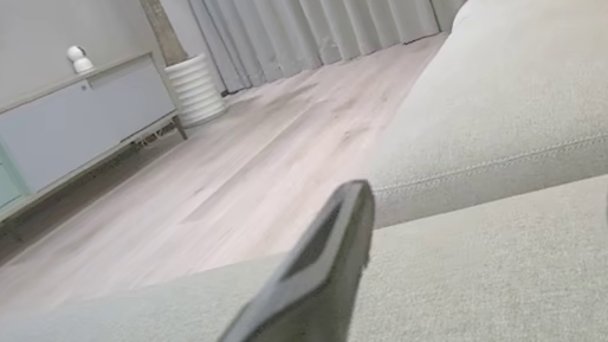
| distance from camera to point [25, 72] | 11 ft |
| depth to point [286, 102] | 11 ft |
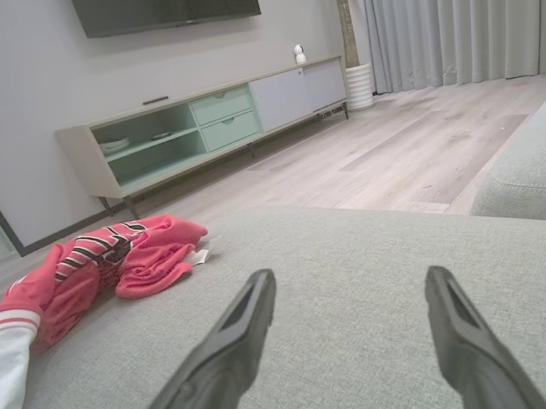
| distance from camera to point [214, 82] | 9 ft |
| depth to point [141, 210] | 7 ft |
